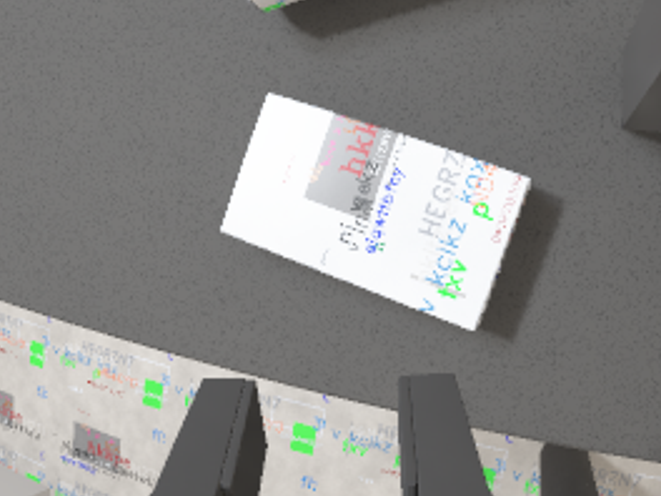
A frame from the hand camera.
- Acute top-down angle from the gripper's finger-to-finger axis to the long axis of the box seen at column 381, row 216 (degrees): 22
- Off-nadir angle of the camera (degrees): 18
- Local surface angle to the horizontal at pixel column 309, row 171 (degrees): 0
